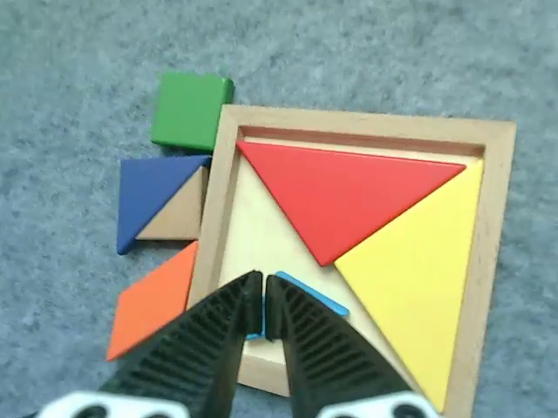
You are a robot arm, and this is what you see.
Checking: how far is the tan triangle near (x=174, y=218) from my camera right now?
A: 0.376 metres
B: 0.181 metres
B: 0.181 metres

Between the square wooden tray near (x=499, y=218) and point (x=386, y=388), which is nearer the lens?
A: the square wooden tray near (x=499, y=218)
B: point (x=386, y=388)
B: point (x=386, y=388)

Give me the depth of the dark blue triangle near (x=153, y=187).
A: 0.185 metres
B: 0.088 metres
A: 0.185 metres

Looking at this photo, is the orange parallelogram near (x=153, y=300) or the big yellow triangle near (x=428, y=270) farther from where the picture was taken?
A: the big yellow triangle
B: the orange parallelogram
B: the orange parallelogram

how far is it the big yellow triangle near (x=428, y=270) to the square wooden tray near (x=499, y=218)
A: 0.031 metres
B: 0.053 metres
A: 0.031 metres

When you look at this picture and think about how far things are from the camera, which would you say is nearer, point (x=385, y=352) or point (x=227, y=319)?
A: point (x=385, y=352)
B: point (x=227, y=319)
B: point (x=227, y=319)

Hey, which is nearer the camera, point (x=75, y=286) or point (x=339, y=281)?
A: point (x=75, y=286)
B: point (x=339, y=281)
B: point (x=339, y=281)

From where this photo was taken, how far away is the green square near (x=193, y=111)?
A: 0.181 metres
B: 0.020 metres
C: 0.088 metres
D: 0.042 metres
A: 0.181 metres

